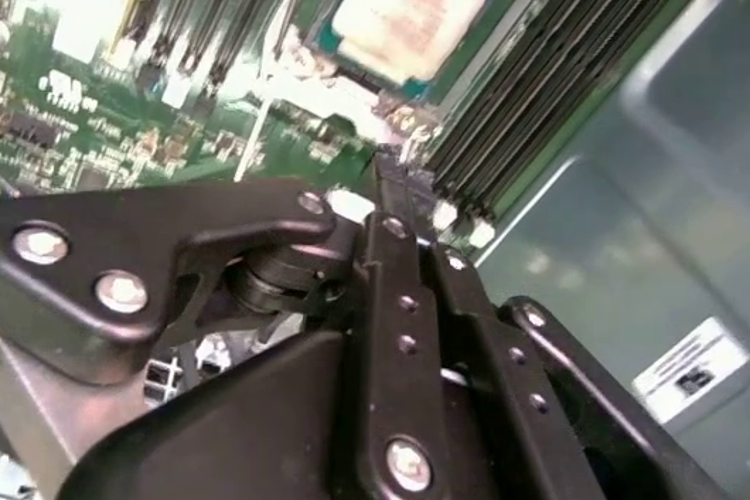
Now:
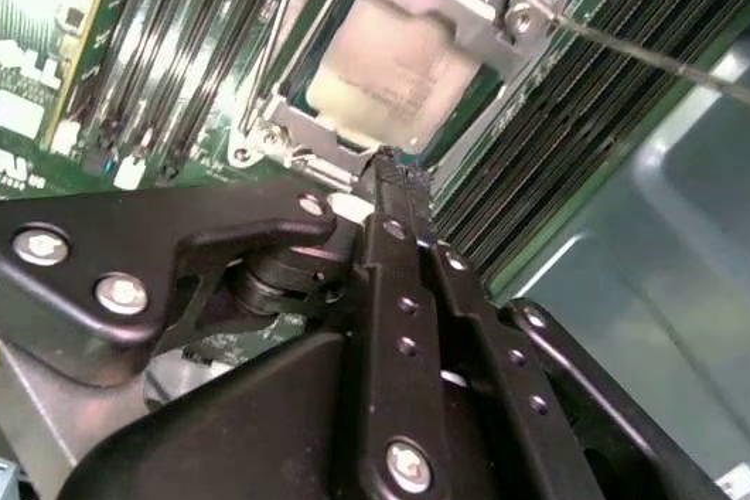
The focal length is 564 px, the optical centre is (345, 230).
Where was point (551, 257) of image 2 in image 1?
[548, 179]
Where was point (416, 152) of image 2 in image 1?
[428, 78]
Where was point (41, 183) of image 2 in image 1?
[94, 105]
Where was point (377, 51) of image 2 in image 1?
out of view
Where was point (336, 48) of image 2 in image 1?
out of view
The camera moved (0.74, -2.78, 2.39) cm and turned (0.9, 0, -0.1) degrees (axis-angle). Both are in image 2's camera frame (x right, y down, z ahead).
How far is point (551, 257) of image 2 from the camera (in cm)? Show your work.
Match in image 1: (548, 179)
Lens distortion: small
Corrected for the turn = (548, 179) rotated by (-0.9, 0, 0.1) degrees = (548, 188)
Disparity in y = 188 - 257 = -69 px
Pixels from centre = 188 - 230 = -42 px
Depth = (focal length * move down - pixels from centre * move ahead) / disparity = (564 * (-2.78) - (-42) * 2.39) / (-69) = (-1567.92 - (-100.38)) / (-69) = -1467.54 / (-69) = 21.3 cm
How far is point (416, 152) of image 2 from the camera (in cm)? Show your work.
Match in image 1: (428, 78)
Lens distortion: small
Corrected for the turn = (428, 78) rotated by (-0.9, 0, 0.1) degrees = (428, 88)
Disparity in y = 88 - 152 = -64 px
Pixels from centre = 88 - 230 = -142 px
Depth = (focal length * move down - pixels from centre * move ahead) / disparity = (564 * (-2.78) - (-142) * 2.39) / (-64) = (-1567.92 - (-339.38)) / (-64) = -1228.54 / (-64) = 19.2 cm
